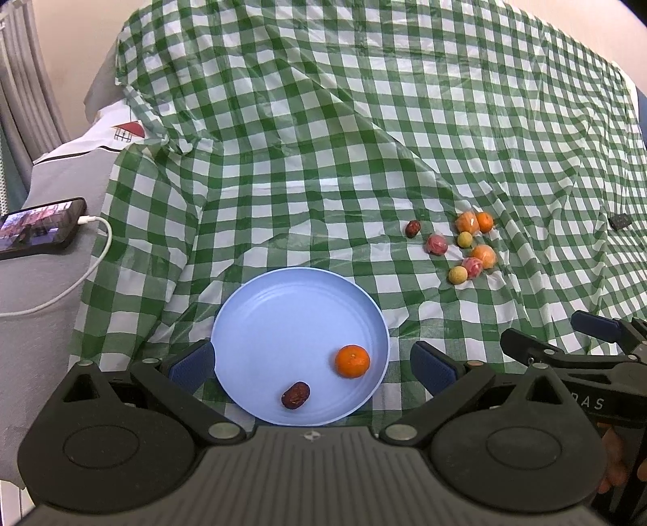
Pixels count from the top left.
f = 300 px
How far off is the spot at [552, 242] from whoever took this picture?
(1) 239 mm
(2) 435 mm

(2) 435 mm

Is the spot at [144, 288] less than 500 mm from the camera?
(1) Yes
(2) No

(1) Yes

Camera-to-spot at [98, 74] range?
(1) 1236 mm
(2) 442 mm
(3) 739 mm
(4) 2066 mm

(2) 442 mm

How far is the spot at [169, 223] from me, looking through this camera?
(1) 861 mm
(2) 395 mm
(3) 181 mm

(2) 395 mm

Seen from the camera, which is farther off, the spot at [545, 371] or the spot at [190, 196]?
(1) the spot at [545, 371]
(2) the spot at [190, 196]

(2) the spot at [190, 196]

